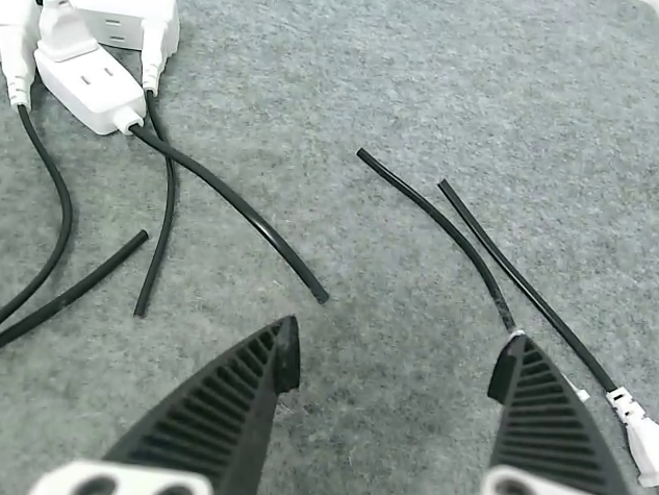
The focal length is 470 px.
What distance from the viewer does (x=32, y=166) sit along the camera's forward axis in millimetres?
203

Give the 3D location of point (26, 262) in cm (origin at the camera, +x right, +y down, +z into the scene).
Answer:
(-11.7, 0.6, 18.2)

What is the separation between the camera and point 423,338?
203 millimetres

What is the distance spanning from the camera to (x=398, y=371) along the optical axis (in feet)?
0.633

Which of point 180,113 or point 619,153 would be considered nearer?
point 180,113

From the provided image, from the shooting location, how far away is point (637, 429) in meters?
0.189

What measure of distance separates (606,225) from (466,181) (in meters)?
0.080

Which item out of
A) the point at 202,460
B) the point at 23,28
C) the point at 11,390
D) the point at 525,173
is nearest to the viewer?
the point at 202,460

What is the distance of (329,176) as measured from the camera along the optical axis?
0.236 metres

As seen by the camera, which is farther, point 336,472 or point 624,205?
point 624,205

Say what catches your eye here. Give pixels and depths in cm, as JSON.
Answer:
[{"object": "socket", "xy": [89, 78], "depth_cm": 21.1}]

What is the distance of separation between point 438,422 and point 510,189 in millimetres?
135

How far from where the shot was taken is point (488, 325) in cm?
21.3

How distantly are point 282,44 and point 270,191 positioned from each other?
0.354ft

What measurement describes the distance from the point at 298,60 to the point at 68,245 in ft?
0.531

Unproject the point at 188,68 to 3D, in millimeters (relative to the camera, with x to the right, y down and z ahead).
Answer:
(-75, -96, 253)

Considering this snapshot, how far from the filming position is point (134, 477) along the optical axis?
0.237ft

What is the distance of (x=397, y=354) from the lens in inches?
7.73
